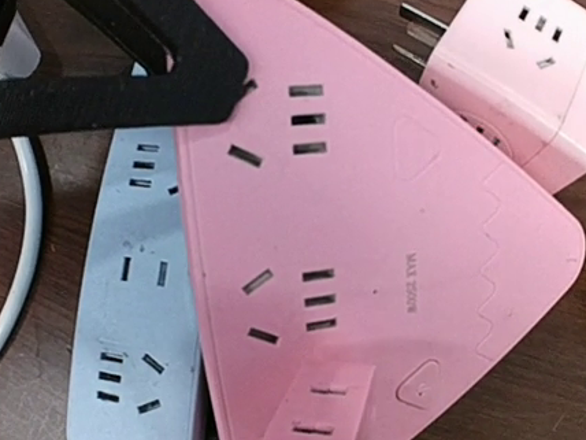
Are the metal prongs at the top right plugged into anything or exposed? The metal prongs are exposed and not plugged into anything.
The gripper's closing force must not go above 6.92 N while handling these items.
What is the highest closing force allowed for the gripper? 6.92 N
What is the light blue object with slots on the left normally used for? Plugging in several electrical devices
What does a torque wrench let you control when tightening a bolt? It lets you control how much turning force is applied to the bolt.
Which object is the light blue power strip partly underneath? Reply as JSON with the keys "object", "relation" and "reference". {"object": "light blue power strip", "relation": "partly under", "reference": "pink power strip"}
Give me the range from the camera to the blue-grey power strip at [137, 314]. Answer in mm. Number only. 137
Which one is closer to the lens, the surface at [52, 310] or the pink cube adapter at [534, 69], in this image? pink cube adapter at [534, 69]
